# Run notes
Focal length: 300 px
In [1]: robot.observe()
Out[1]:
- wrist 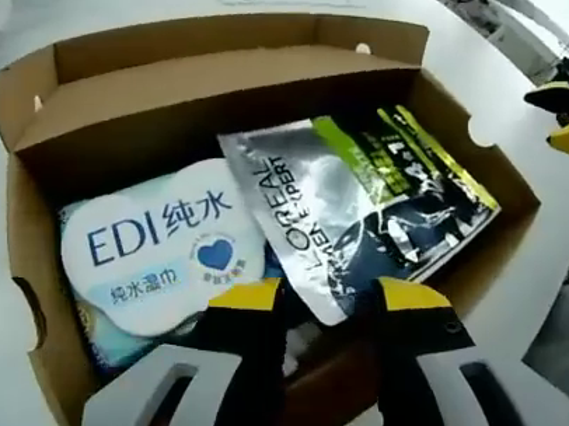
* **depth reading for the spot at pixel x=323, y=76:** 0.17m
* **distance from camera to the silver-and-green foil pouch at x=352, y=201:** 0.15m
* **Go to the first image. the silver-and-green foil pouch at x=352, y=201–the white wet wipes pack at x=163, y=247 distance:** 0.10m
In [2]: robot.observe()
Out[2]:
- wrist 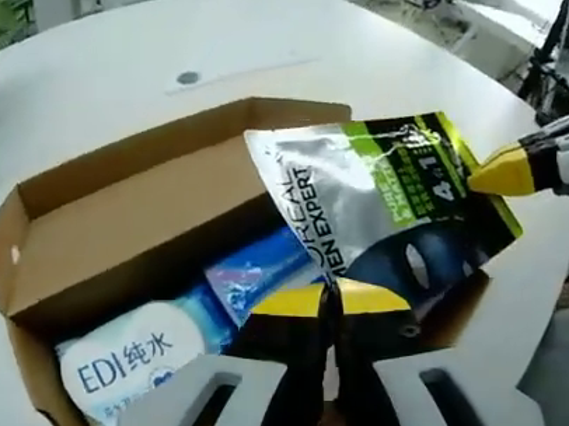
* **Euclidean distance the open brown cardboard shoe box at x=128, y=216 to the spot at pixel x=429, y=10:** 5.01m
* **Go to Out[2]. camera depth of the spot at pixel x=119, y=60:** 0.46m
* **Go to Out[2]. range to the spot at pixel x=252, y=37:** 0.55m
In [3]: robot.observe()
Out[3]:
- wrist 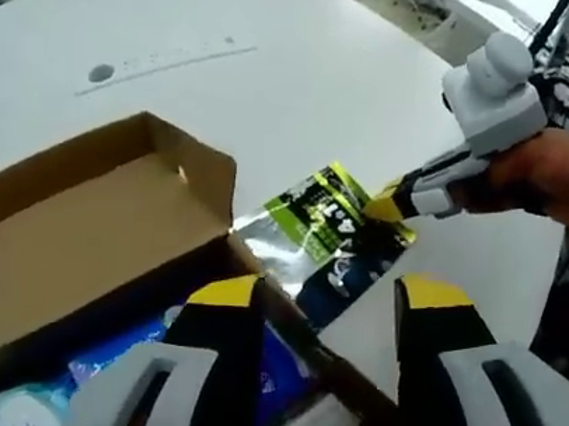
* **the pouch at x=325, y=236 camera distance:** 0.27m
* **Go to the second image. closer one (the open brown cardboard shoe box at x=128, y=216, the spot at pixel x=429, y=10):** the open brown cardboard shoe box at x=128, y=216
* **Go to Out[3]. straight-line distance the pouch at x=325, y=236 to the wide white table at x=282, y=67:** 0.27m
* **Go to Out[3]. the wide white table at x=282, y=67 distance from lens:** 0.40m
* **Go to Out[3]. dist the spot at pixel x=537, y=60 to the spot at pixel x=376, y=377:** 0.90m
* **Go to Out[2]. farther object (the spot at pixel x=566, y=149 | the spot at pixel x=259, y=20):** the spot at pixel x=259, y=20
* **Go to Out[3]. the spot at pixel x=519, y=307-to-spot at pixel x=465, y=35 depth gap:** 1.43m
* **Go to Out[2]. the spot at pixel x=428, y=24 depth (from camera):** 3.26m
